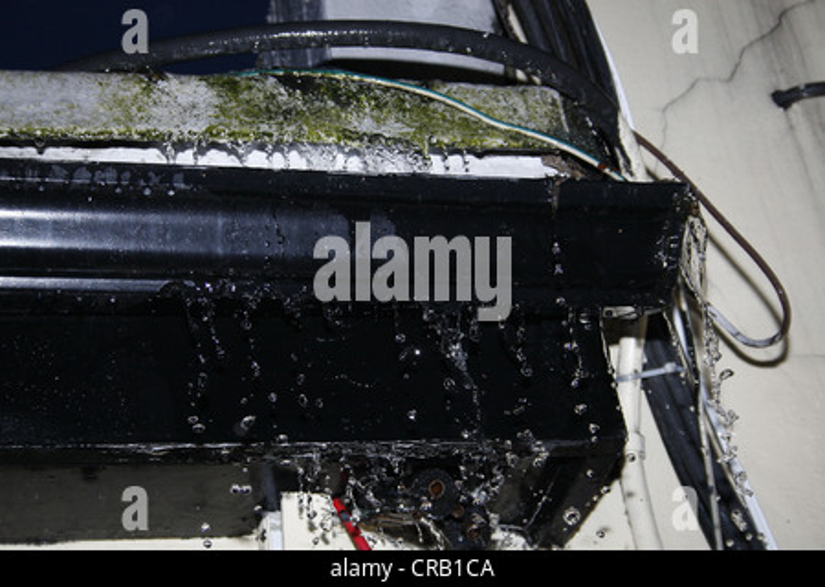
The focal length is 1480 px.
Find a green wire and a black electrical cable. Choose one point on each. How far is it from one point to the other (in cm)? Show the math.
Green wire: pixel (451, 103), depth: about 133.0 cm
Black electrical cable: pixel (367, 37), depth: about 125.9 cm
Gap in the image plane: about 8.7 cm
Depth gap = 133.0 - 125.9 = 7.1 cm
Distance = sqrt(gap in the image plane^2 + depth gap^2) = sqrt(8.7^2 + 7.1^2) = 11.2 cm
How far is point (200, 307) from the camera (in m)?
1.224
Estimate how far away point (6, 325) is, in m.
1.209
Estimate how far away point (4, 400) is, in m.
1.184
